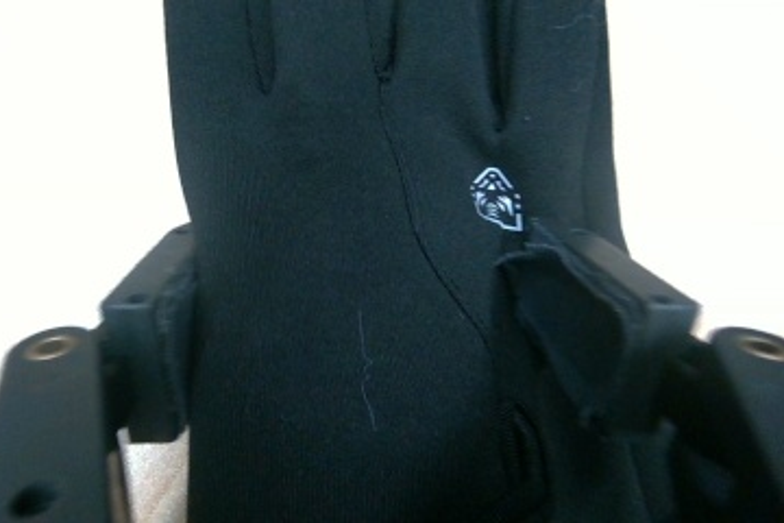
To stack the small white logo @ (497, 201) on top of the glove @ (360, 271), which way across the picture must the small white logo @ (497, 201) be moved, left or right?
Left
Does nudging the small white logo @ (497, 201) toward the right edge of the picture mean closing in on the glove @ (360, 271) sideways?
No
